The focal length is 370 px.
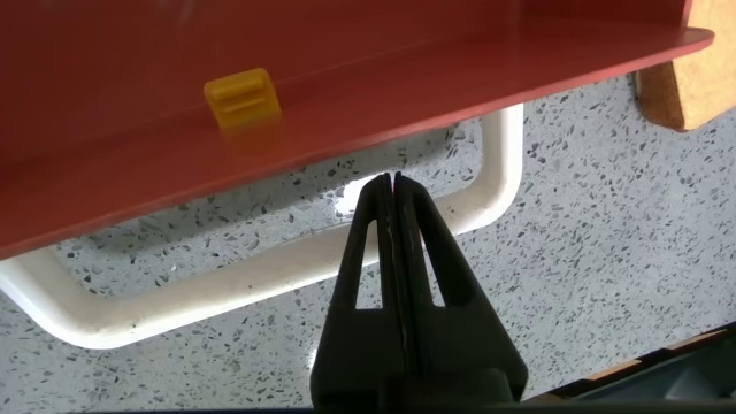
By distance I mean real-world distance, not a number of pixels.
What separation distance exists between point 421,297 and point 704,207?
0.711ft

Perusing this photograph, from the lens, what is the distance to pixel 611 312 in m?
0.226

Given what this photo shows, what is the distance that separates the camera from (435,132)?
145mm

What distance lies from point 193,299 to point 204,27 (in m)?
0.088

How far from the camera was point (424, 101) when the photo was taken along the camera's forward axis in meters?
0.088

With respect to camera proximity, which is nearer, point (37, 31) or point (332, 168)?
point (37, 31)

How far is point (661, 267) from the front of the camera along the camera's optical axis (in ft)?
0.714

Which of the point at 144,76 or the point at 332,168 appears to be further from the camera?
the point at 332,168

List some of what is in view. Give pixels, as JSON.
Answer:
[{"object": "white loop handle", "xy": [496, 173]}]

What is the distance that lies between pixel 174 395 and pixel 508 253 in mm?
176

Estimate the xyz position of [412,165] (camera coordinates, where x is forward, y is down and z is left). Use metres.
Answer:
(0.149, -0.016, -0.021)

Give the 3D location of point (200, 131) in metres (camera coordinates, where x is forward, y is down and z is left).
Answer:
(0.104, -0.021, 0.045)

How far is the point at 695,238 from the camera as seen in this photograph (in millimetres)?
212

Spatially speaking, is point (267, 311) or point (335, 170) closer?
point (335, 170)

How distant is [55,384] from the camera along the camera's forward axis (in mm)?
158

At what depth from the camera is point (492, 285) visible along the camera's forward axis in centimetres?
19.1

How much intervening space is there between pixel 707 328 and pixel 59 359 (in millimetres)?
388

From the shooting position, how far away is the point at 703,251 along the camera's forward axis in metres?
0.220
